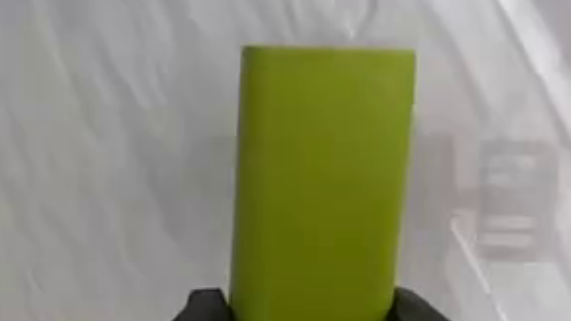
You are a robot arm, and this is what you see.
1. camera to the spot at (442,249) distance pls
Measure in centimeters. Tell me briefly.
The range from the camera to the spot at (442,249) is 17.7 centimeters.
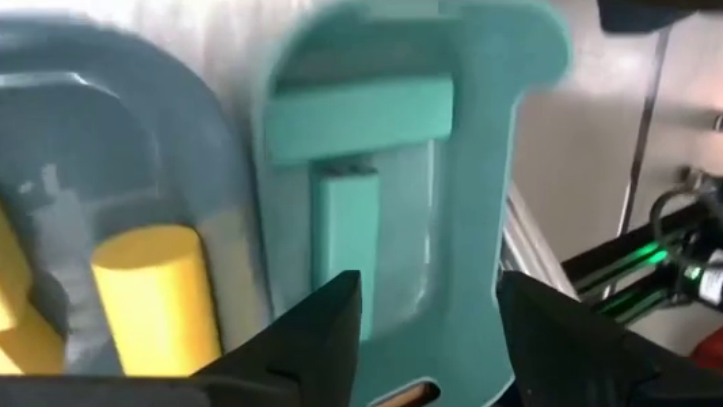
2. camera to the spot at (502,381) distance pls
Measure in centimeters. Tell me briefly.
The range from the camera to the spot at (502,381) is 18.0 centimeters.
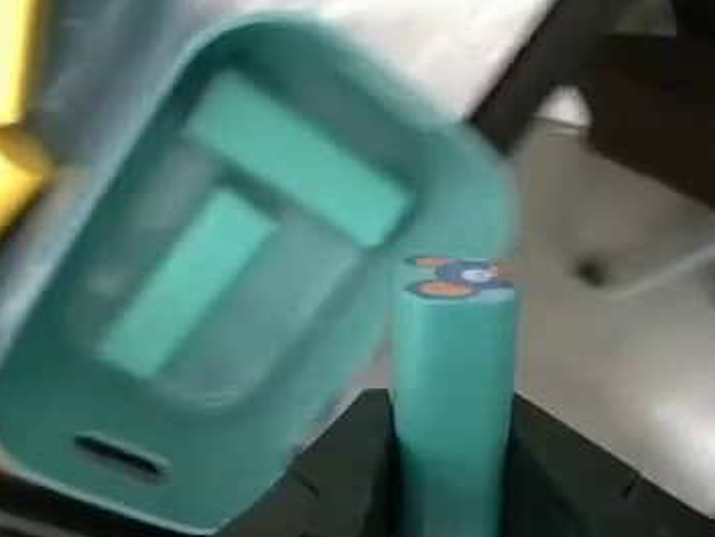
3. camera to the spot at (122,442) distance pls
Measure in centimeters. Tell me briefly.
The range from the camera to the spot at (122,442) is 22.9 centimeters.
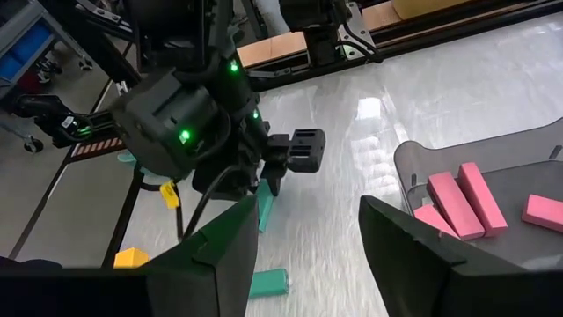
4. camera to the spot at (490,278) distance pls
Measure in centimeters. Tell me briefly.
The range from the camera to the spot at (490,278) is 4.6 centimeters.
